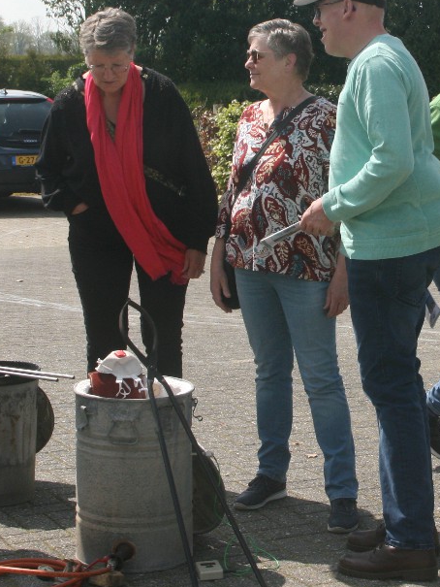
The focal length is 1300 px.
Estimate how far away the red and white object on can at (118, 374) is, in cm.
446.1
